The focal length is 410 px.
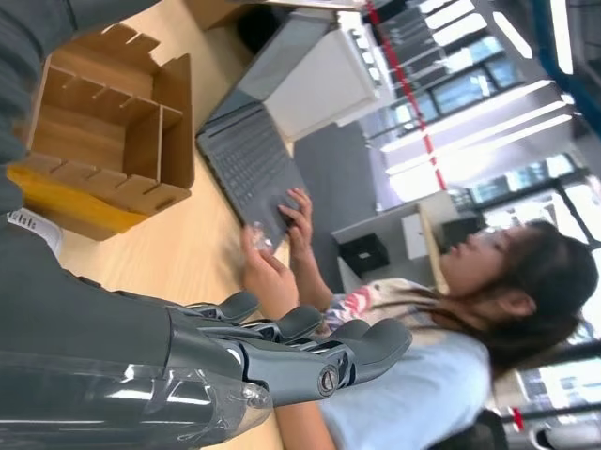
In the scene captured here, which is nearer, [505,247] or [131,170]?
[131,170]

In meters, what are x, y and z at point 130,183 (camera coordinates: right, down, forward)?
(-0.141, -0.035, 0.332)

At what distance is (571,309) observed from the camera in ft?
2.162

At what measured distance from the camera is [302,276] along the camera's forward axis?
2.626 ft

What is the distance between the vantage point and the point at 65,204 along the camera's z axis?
0.347m

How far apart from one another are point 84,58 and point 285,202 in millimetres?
495

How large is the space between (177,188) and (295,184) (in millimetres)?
597

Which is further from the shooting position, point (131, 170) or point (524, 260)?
point (524, 260)

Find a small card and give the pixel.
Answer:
(255, 236)

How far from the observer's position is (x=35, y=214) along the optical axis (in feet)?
1.108

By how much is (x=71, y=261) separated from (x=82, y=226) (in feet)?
0.116

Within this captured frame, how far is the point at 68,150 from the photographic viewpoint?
0.397 metres

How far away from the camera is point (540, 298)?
664mm

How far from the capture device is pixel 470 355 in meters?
0.662

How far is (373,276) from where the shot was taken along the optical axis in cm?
324.2

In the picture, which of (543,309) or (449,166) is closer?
(543,309)

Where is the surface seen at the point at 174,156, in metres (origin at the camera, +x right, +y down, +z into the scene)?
(-0.128, -0.070, 0.406)
